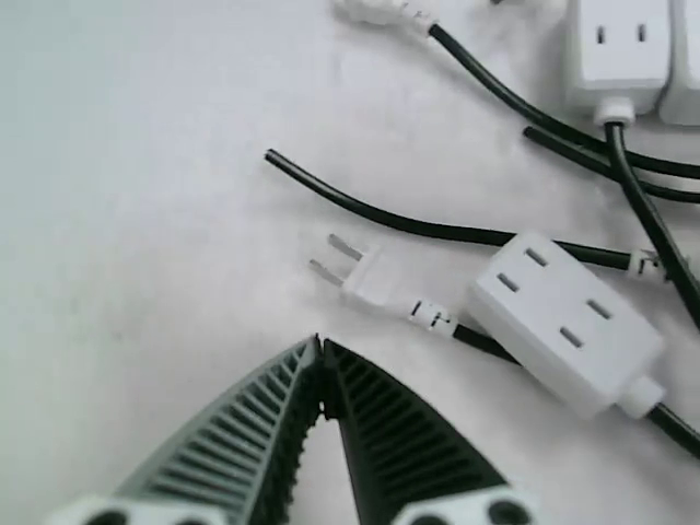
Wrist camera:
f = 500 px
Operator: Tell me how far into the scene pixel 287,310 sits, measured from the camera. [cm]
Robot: About 16 centimeters from the camera.
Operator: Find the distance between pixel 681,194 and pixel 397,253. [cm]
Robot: It's about 8 centimeters.
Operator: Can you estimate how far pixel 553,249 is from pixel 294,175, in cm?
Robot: My estimate is 8 centimeters.
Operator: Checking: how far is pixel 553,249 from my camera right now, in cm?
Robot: Its depth is about 13 centimeters.
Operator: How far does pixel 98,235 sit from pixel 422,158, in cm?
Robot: roughly 12 centimeters
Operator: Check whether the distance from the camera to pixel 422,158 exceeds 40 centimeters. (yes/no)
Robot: no
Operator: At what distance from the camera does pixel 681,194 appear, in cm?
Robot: Depth: 14 centimeters.
